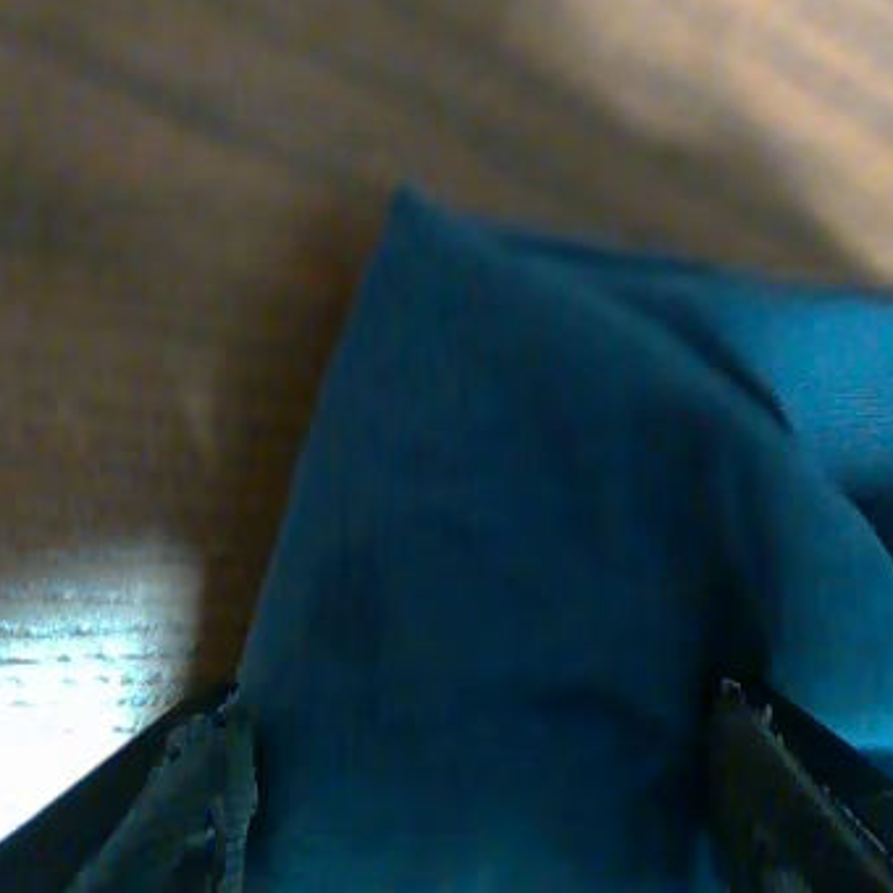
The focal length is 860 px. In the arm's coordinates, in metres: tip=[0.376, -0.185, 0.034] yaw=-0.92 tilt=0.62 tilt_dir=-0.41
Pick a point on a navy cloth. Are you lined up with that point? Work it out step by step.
Navy cloth: at (673, 474)
Spot straight below the gripper: (385, 646)
Error right in the image ≈ 0.044 m
Error up in the image ≈ 0.020 m
Image right, in the arm's axes = (cos(yaw), sin(yaw)) = (cos(-0.92), sin(-0.92)) = (0.606, -0.796)
Image up, in the arm's axes = (-sin(yaw), cos(yaw)) = (0.796, 0.606)
Move = error right × image right + error up × image up = 0.044 × (0.606, -0.796) + 0.020 × (0.796, 0.606) = (0.043, -0.023) m
Goal = tip + move = (0.376, -0.185) + (0.043, -0.023) = (0.419, -0.208) m
Length of the move = √(0.043² + (-0.023)²) = 0.049 m
Lined up (within 0.02 m)? 0.049 ≥ 0.02, so no
